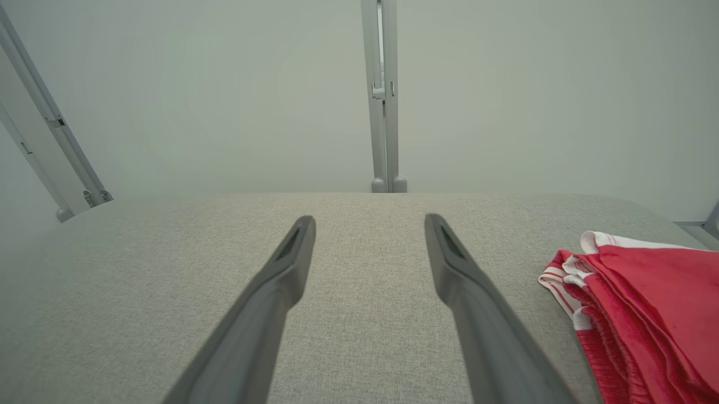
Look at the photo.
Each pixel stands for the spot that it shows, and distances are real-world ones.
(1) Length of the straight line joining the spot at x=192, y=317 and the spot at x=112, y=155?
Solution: 885 mm.
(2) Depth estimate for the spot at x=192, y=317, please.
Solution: 268 mm.
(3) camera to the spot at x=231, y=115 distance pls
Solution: 748 mm.
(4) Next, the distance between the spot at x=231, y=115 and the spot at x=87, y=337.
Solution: 616 mm.
